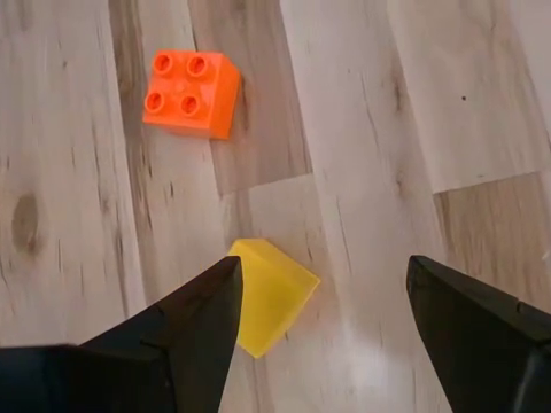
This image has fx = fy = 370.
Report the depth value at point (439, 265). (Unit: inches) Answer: 4 in
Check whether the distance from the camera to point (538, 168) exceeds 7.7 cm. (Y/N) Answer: Y
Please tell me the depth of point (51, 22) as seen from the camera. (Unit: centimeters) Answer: 21 cm
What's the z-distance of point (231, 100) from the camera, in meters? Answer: 0.17 m
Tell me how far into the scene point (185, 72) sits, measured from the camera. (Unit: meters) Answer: 0.16 m
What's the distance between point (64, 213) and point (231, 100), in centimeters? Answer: 10 cm
